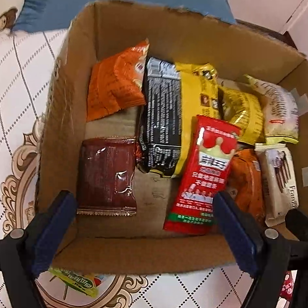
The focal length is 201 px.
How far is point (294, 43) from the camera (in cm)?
143.1
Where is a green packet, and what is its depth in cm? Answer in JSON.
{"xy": [76, 282], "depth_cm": 19.5}
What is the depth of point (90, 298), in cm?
19.1
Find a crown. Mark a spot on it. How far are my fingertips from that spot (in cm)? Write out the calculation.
Where the fingertips would meet: pixel (143, 190), depth ≈ 13.1 cm
Crown: pixel (213, 151), depth ≈ 20.4 cm
Forward = object depth - fingertip depth = 20.4 - 13.1 = 7.3 cm
Right of the fingertips ≈ 7.5 cm
Down from the fingertips ≈ -2.1 cm
Total distance = √(forward² + right² + down²) = √(7.3² + 7.5² + (-2.1)²) = 10.7 cm
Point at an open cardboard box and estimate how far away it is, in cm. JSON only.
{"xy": [206, 33], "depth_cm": 21.2}
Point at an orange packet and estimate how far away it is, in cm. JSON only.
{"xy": [116, 81], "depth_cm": 20.4}
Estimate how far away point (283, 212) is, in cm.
20.0
